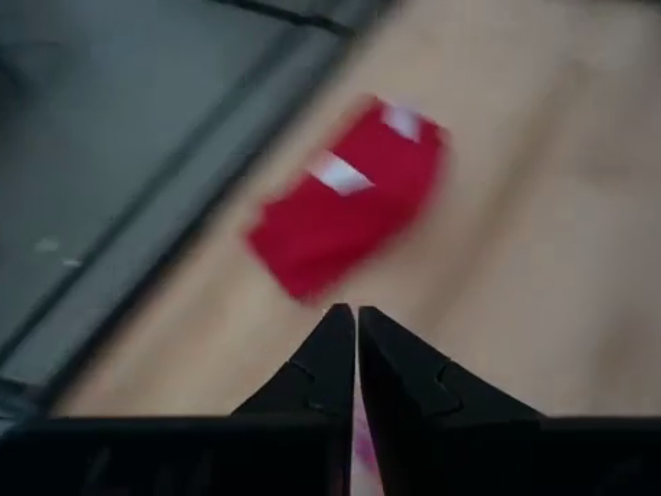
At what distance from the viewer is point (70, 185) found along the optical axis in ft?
6.083

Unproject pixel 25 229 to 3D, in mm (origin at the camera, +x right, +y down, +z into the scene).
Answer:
(-1256, -77, 1776)

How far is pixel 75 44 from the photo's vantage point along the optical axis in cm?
240.8

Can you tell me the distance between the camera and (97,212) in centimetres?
173.8

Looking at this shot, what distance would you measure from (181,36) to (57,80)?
27.61 inches

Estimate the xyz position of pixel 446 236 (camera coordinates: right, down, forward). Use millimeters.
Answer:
(112, -11, 435)

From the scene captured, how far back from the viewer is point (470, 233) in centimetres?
43.2

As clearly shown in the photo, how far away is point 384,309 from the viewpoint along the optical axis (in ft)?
1.348

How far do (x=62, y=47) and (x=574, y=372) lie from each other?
2939 mm

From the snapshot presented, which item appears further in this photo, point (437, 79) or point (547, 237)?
point (437, 79)

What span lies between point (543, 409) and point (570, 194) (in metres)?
0.206

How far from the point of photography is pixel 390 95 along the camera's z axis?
0.544 m

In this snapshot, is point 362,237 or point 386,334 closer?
point 386,334

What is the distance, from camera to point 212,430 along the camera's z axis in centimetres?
3.5

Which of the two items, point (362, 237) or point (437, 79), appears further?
point (437, 79)

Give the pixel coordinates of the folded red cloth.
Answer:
[344,193]

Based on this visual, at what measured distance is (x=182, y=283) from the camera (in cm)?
46.8

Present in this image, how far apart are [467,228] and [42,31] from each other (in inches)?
121.32
